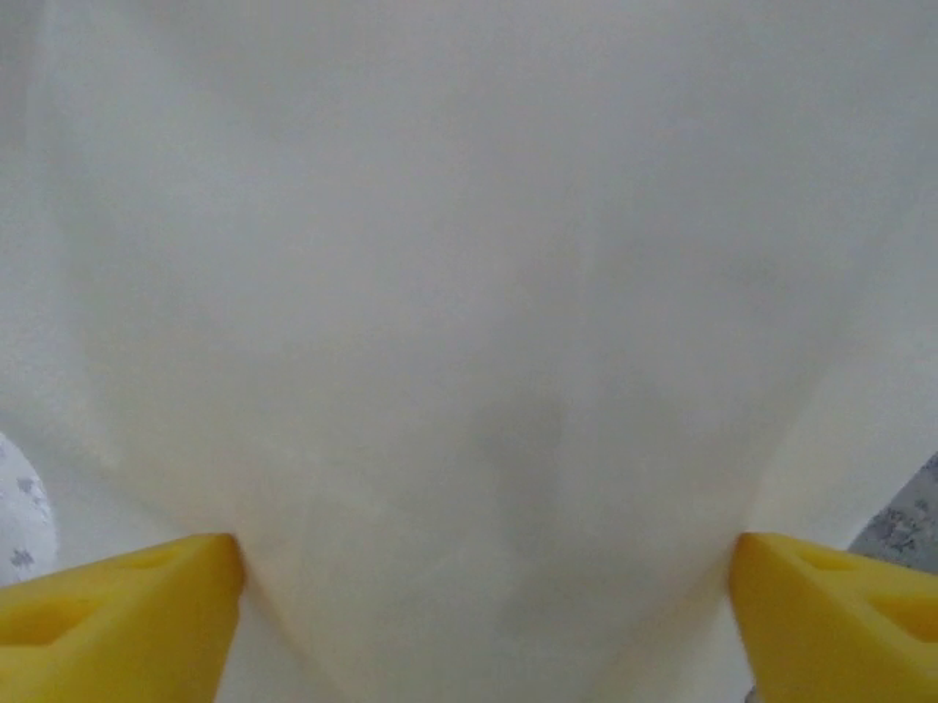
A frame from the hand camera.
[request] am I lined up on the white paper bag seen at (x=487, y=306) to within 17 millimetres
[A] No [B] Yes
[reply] A
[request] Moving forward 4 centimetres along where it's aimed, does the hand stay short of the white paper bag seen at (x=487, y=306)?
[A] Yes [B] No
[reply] B
